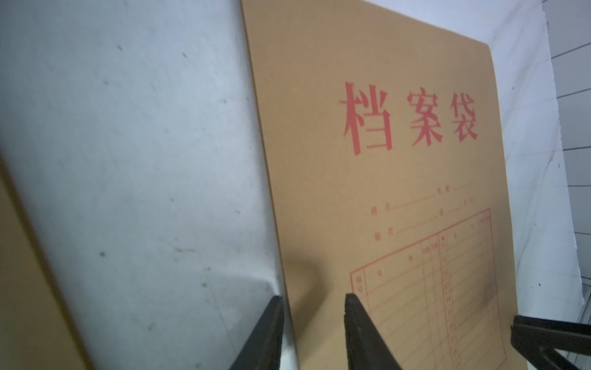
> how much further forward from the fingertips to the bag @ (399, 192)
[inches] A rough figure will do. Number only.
2
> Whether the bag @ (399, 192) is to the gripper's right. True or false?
true
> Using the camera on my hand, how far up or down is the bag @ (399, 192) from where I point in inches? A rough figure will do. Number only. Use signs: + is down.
-1
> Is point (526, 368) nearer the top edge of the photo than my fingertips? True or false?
false
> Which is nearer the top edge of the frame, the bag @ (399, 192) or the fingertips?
the bag @ (399, 192)
